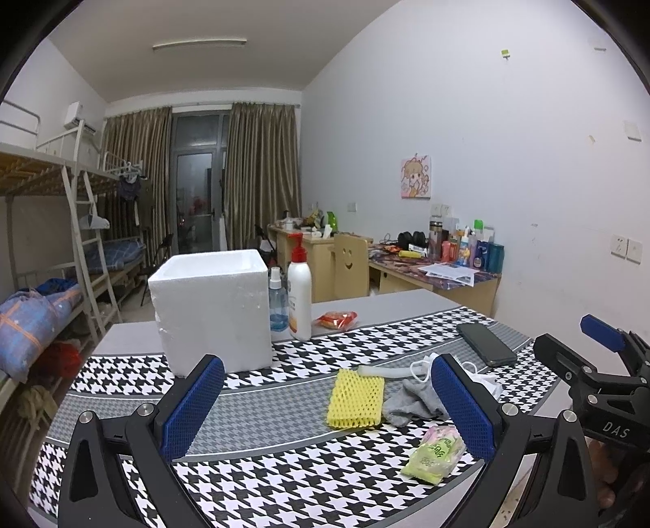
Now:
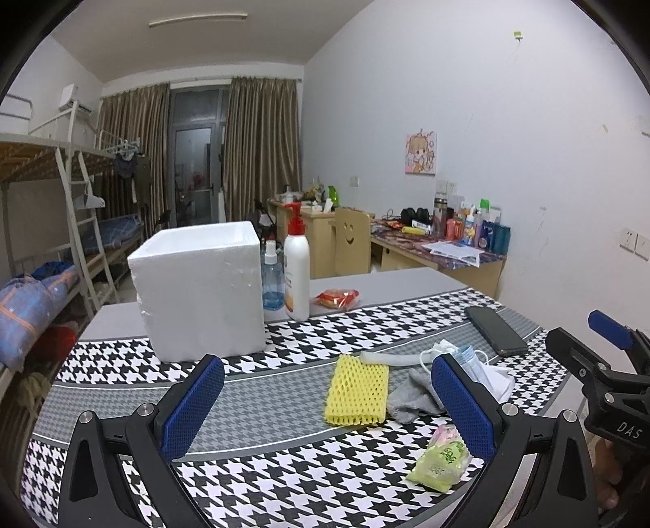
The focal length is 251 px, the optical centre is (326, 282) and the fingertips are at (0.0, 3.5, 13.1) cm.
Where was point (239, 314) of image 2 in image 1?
[248, 334]
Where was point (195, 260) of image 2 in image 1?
[210, 284]
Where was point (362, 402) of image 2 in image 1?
[360, 408]
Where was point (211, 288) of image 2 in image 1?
[224, 310]
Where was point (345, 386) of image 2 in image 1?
[345, 395]
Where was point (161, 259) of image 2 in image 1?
[179, 283]
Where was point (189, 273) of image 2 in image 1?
[206, 296]
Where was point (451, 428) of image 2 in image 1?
[441, 429]
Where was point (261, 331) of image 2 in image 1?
[268, 349]
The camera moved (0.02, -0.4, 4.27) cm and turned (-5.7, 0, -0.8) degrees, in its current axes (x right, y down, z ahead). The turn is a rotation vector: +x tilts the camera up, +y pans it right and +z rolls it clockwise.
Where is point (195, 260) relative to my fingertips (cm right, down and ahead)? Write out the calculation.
Match in image 1: (210, 284)
Lens distortion: too large to triangulate
Depth ≈ 26.3 cm
Right of the camera ≈ -15.3 cm
Down from the camera ≈ -2.6 cm
Offset = (right, down, depth) - fingertips = (-15.3, -2.6, 26.3) - (0.0, 3.5, 13.1) = (-15.3, -6.1, 13.2) cm
Is that point where the fingertips would close? no
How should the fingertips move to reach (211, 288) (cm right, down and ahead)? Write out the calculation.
Match in image 1: (224, 310)
Lens distortion: too large to triangulate
Depth ≈ 28.2 cm
Right of the camera ≈ -14.1 cm
Down from the camera ≈ 0.7 cm
Offset = (right, down, depth) - fingertips = (-14.1, 0.7, 28.2) - (0.0, 3.5, 13.1) = (-14.1, -2.8, 15.1) cm
Is that point where the fingertips would close? no
